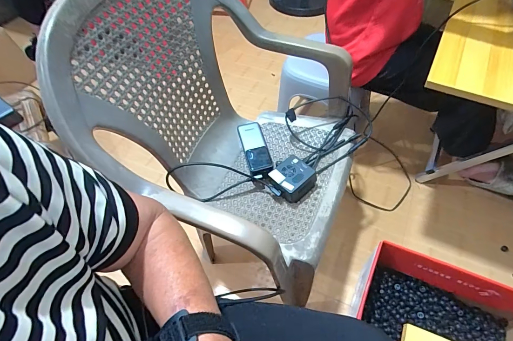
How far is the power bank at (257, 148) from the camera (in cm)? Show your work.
Endpoints: (247, 123), (263, 173)
Actual span: about 11.8 cm
Span in pixels = sqrt((263 - 247)^2 + (173 - 123)^2) = 52 px
Focal length: about 290 px
Distance = focal length * actual span / span in pixels = 290 * 11.8 / 52 = 65.8 cm
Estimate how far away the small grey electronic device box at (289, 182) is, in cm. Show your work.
Endpoints: (310, 166), (281, 196)
Actual span: about 9.1 cm
Span in pixels = sqrt((310 - 281)^2 + (196 - 166)^2) = 42 px
Distance = focal length * actual span / span in pixels = 290 * 9.1 / 42 = 62.8 cm
